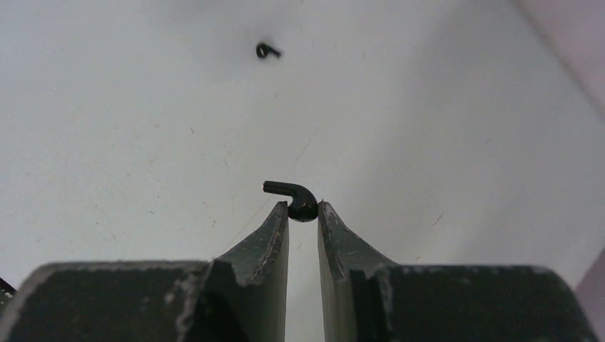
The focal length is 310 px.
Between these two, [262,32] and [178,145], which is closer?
[178,145]

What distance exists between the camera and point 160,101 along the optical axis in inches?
13.68

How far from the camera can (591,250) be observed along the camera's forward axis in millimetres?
469

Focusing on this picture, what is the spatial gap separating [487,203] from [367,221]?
0.184m

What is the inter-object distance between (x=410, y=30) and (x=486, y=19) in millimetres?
128

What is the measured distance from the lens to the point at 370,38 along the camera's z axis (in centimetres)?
40.3

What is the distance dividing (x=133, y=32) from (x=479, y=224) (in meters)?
0.504

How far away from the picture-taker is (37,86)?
322 millimetres

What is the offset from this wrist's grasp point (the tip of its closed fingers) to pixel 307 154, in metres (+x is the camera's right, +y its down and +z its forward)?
(0.003, -0.040, 0.232)

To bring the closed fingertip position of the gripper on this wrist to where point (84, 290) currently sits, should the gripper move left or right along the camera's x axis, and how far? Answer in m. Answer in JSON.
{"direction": "left", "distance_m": 0.023}

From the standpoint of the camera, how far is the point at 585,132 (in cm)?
47.5

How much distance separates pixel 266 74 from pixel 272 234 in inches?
12.19

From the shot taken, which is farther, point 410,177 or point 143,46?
point 410,177

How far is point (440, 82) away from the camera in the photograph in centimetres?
42.4

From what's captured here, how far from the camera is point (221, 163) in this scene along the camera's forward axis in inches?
14.17

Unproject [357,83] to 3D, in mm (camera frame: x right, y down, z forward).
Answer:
(68, -115, 397)

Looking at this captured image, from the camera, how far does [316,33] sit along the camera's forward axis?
0.388 m

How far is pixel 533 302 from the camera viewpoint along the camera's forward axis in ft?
0.105

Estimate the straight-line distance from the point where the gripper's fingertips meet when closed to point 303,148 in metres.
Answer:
0.236

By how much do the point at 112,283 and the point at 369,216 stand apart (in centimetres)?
38.1

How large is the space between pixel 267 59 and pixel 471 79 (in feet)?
0.950

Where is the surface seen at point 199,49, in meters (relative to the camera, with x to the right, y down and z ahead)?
(-0.124, -0.144, 0.358)

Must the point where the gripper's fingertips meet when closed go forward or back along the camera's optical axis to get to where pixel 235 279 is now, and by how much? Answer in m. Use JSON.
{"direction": "back", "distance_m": 0.107}

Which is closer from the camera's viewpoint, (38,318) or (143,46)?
(38,318)

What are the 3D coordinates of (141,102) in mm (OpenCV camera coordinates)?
(-184, -79, 343)
